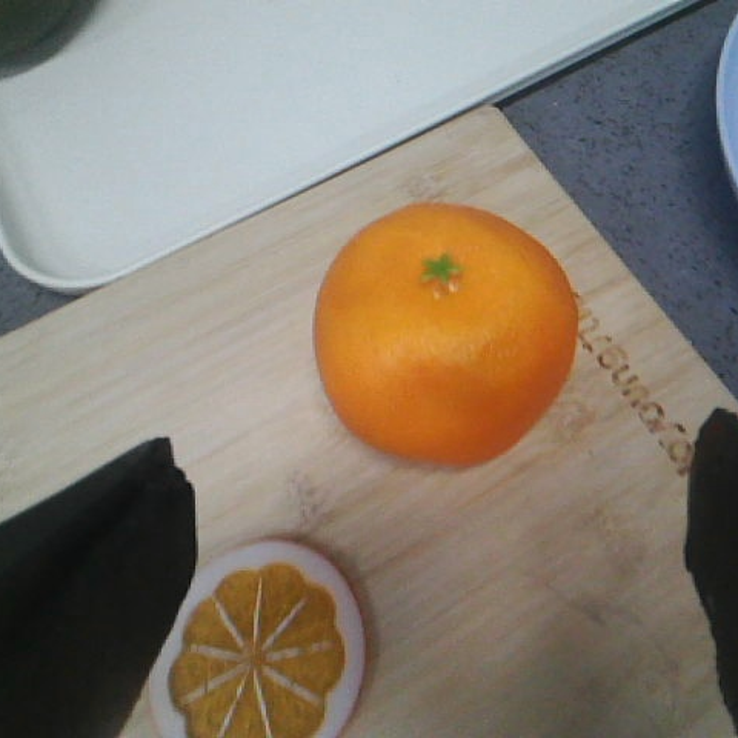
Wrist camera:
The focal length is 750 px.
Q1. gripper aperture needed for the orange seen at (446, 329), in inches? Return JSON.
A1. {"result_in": 2.8}

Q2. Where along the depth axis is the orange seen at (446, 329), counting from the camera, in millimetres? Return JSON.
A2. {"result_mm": 189}

